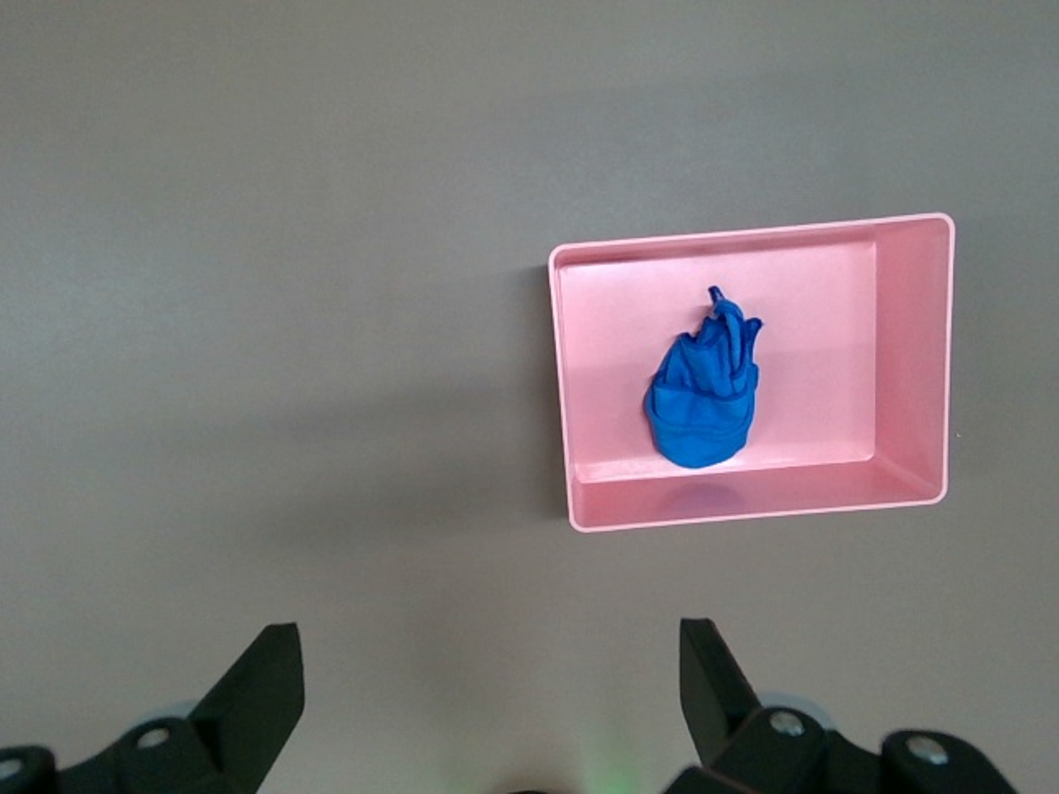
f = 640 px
[INFO] 3D distance between the pink bin at 851,298 and the blue trash at 700,396: 171 mm
[INFO] object width the blue trash: 95 mm
[INFO] the blue trash estimated length: 153 mm
[INFO] the blue trash depth estimate: 599 mm
